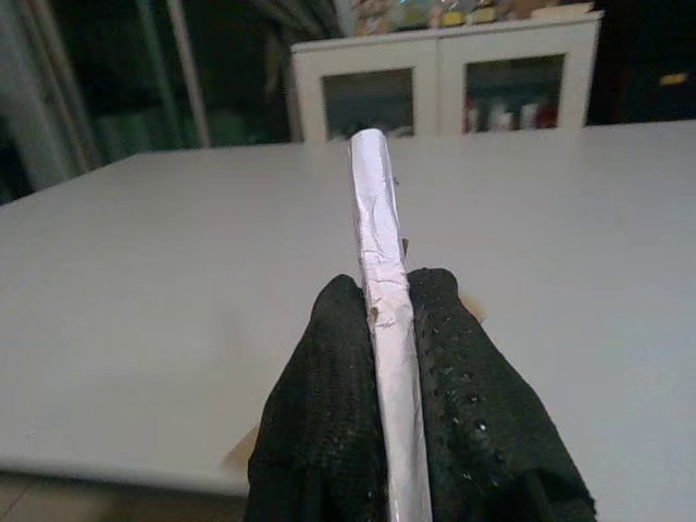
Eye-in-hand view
Which is further off, point (539, 28) or the thin white rolled paper strip at (375, 218)? Answer in JSON. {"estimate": "point (539, 28)"}
Which is further off, point (610, 370) or point (465, 103)? Answer in JSON. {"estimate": "point (465, 103)"}
Which is further off, point (429, 495) or point (447, 282)? Answer in JSON. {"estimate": "point (447, 282)"}
Camera distance of point (405, 393) in centimetres? Answer in JSON. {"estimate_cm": 7.1}
Now find how far the thin white rolled paper strip at (375, 218) is from point (422, 436). Give it in centimetres. Answer in JSON. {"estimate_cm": 5.2}
